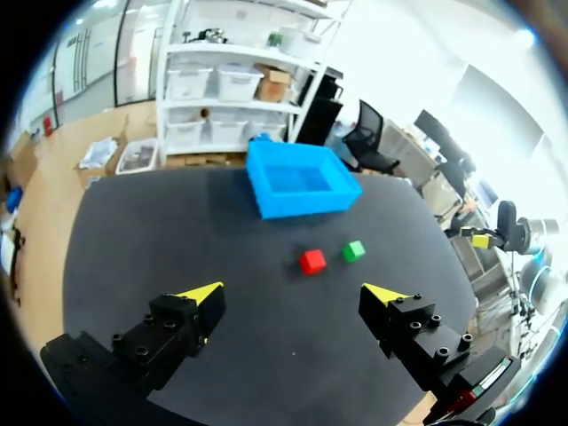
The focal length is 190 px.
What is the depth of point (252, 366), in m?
0.188
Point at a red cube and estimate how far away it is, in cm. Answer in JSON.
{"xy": [311, 262], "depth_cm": 29.9}
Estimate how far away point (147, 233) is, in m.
0.244
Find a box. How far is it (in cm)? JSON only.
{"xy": [305, 201], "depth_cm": 35.6}
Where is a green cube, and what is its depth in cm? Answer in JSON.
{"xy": [354, 250], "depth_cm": 34.6}
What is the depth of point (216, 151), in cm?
139.1
